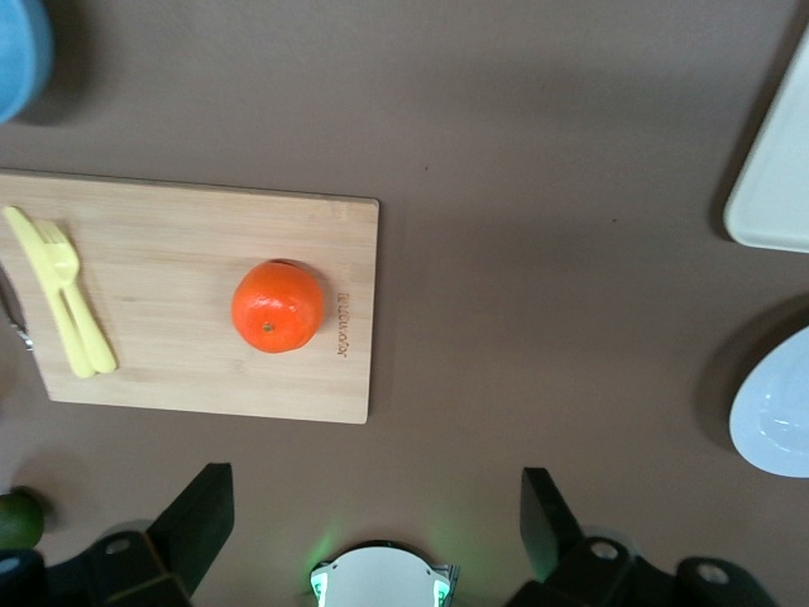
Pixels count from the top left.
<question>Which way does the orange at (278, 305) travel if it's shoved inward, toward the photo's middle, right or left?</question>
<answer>Right.</answer>
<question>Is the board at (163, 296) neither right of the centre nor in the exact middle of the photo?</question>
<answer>Yes.</answer>
